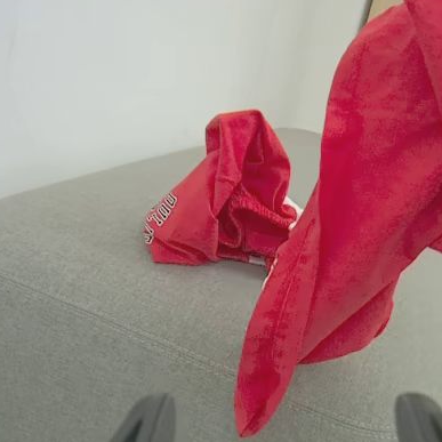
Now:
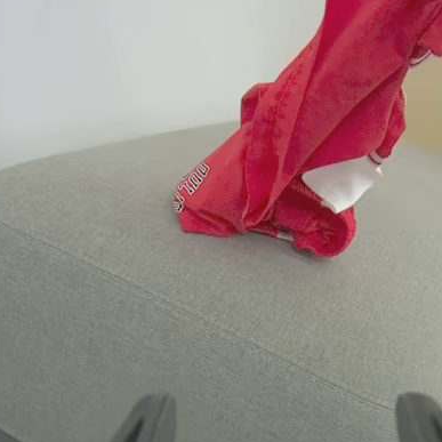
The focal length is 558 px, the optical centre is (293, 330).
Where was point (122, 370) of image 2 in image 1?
[99, 405]
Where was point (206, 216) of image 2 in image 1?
[175, 246]
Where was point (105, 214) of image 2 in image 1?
[75, 249]
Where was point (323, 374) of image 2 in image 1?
[299, 398]
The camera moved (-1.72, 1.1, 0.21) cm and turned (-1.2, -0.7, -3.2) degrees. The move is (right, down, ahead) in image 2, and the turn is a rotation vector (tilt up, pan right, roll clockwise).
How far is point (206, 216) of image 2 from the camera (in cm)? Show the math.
Same point in image 1: (175, 246)
Lens distortion: small
With the camera's turn undone = (175, 246) rotated by (1.2, 0.7, 3.2) degrees = (187, 228)
Shift in x = 187 − 206 = -19 px
Pixels from centre = 187 − 293 = -106 px
Depth = (focal length × move right − pixels from centre × move ahead) / shift = (558 × (-1.72) − (-106) × 0.21) / (-19) = (-959.76 − (-22.26)) / (-19) = -937.5 / (-19) = 49.3 cm
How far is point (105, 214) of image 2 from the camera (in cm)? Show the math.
Same point in image 1: (75, 249)
Lens distortion: small
With the camera's turn undone = (75, 249) rotated by (1.2, 0.7, 3.2) degrees = (87, 226)
Shift in x = 87 − 105 = -18 px
Pixels from centre = 87 − 293 = -206 px
Depth = (focal length × move right − pixels from centre × move ahead) / shift = (558 × (-1.72) − (-206) × 0.21) / (-18) = (-959.76 − (-43.26)) / (-18) = -916.5 / (-18) = 50.9 cm
